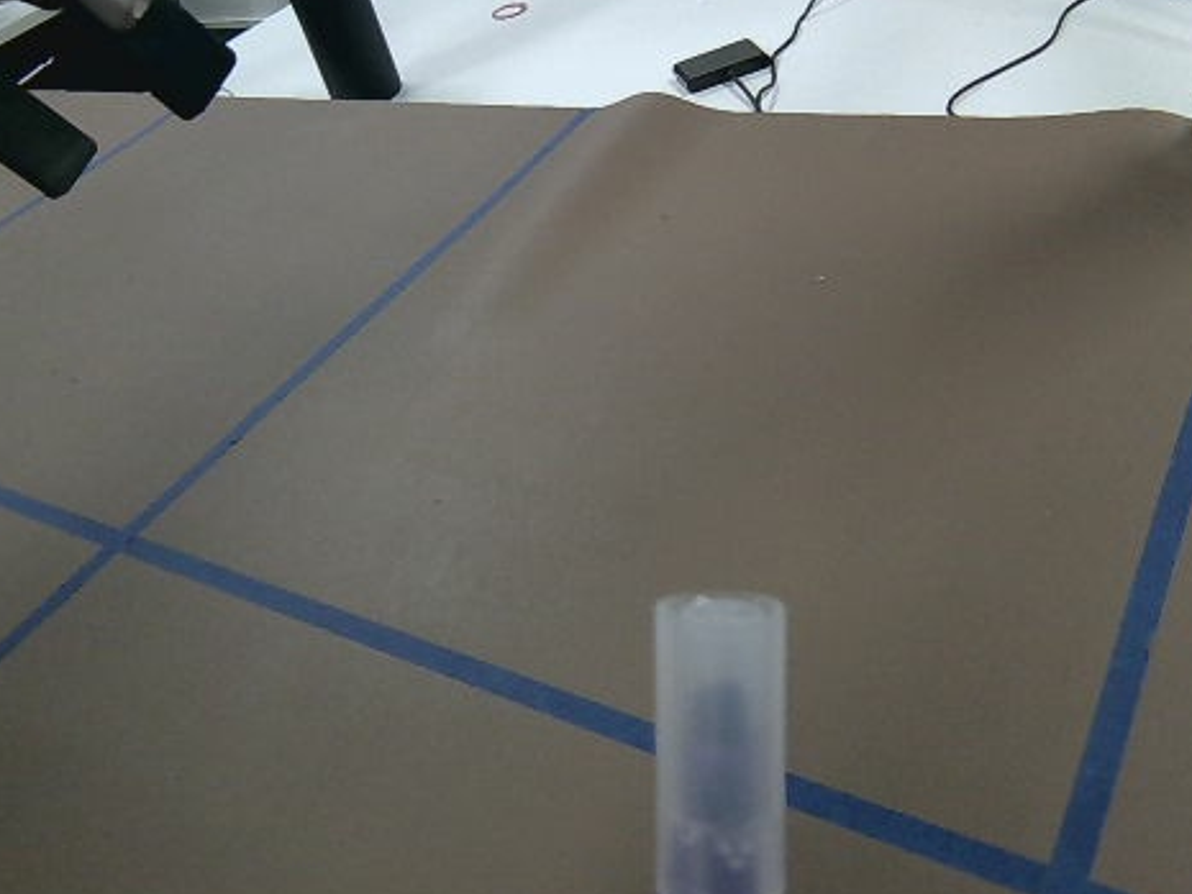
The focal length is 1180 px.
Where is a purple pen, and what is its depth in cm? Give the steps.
Location: (721, 644)
Edge pixels: (657, 792), (783, 792)
Span in pixels = 783 − 657 = 126 px
Physical span ≈ 1.7 cm
Distance = focal length × physical span / span in pixels = 1180 × 1.7 / 126 = 15.9 cm
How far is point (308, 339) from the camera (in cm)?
61.7
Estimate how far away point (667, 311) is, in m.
0.552
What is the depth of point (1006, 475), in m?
0.418
